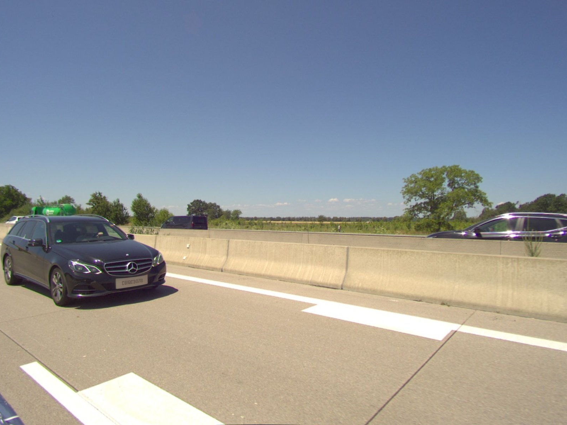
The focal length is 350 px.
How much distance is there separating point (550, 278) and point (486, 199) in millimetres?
57250

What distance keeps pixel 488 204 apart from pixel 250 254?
5560 cm

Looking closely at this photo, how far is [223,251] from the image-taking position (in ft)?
30.7

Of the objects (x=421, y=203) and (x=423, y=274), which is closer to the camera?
(x=423, y=274)

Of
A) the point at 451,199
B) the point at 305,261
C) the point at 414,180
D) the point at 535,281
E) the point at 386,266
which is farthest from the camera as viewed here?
the point at 414,180

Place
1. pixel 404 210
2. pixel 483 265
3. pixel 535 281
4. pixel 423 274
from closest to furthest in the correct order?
1. pixel 535 281
2. pixel 483 265
3. pixel 423 274
4. pixel 404 210

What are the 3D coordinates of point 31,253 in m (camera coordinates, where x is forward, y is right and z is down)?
(7.54, -5.61, 0.88)

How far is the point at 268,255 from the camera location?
841 cm

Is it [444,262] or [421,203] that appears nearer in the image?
[444,262]

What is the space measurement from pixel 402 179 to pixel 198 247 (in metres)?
54.0

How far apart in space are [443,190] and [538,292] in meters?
53.7

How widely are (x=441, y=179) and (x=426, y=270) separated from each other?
2155 inches

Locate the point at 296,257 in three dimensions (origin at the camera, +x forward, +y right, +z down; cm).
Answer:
(789, 29, 98)

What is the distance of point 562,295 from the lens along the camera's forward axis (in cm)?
513

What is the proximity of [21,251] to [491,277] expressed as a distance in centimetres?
923

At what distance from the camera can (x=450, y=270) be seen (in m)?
6.03

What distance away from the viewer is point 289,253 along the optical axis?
807 cm

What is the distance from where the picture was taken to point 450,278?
237 inches

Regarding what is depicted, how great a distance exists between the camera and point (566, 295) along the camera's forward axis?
5.09 meters

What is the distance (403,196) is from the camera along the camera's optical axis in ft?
199

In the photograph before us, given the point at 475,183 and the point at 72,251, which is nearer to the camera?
the point at 72,251

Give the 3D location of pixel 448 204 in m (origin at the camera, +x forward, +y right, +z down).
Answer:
(53.79, 24.34, -1.12)

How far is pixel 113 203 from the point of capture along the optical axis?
65.4 meters
